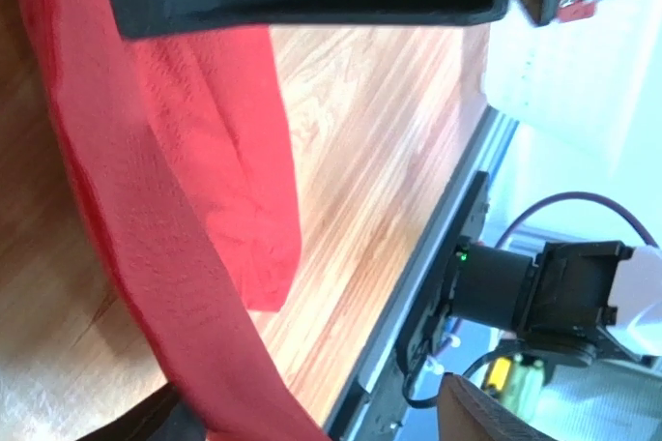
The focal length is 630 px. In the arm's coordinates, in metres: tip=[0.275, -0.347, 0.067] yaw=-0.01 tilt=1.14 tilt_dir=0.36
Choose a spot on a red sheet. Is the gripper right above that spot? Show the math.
Red sheet: pixel (129, 183)
Going straight down, the gripper lands at: (237, 359)
Offset right in the picture ≈ -0.009 m
Offset up in the picture ≈ 0.046 m
Picture right, in the arm's axes = (cos(yaw), sin(yaw)) = (cos(-0.01), sin(-0.01)) = (1.000, -0.010)
Picture up, in the arm's axes = (-sin(yaw), cos(yaw)) = (0.010, 1.000)
Move = offset right × picture right + offset up × picture up = -0.009 × (1.000, -0.010) + 0.046 × (0.010, 1.000) = (-0.009, 0.046) m
Goal = tip + move = (0.275, -0.347) + (-0.009, 0.046) = (0.266, -0.301) m
Distance to move = √((-0.009)² + 0.046²) = 0.047 m
Lined up (within 0.02 m)? 0.047 ≥ 0.02, so no
